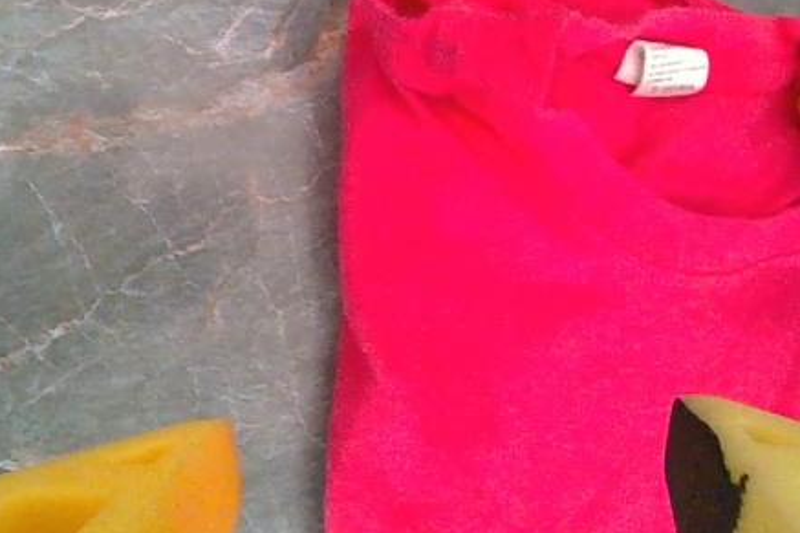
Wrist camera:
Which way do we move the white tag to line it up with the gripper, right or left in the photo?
Left
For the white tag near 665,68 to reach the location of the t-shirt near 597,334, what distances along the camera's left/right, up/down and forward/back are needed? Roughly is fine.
Left 20 mm, down 87 mm, forward 8 mm
